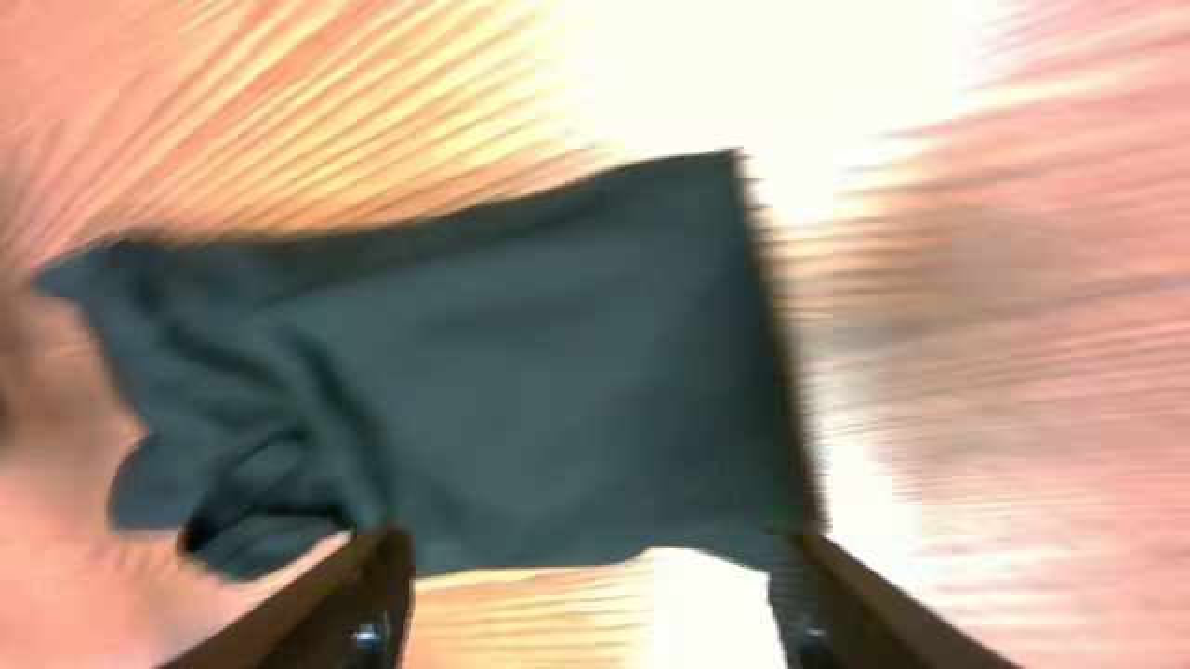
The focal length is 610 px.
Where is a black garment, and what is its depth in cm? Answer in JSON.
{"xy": [480, 378], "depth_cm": 25.7}
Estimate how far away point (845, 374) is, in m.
0.223
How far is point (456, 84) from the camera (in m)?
0.247
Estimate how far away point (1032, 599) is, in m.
0.221
